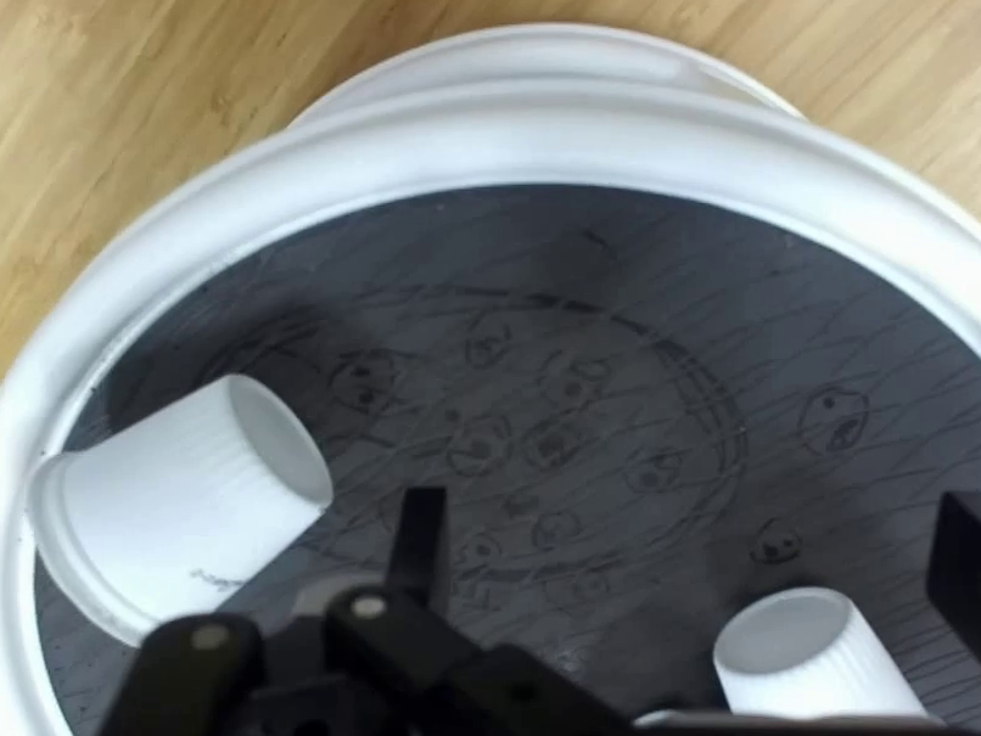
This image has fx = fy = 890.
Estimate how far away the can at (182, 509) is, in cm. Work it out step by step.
True span ≈ 5.9 cm
Endpoints: (50, 573), (316, 446)
Span in the image = √((316 - 50)² + (573 - 446)²) = 295 px
Depth = focal length × true span / span in the image = 890 × 5.9 / 295 = 17.8 cm
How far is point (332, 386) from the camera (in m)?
0.20
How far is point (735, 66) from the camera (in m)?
0.33
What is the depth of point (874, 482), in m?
0.21
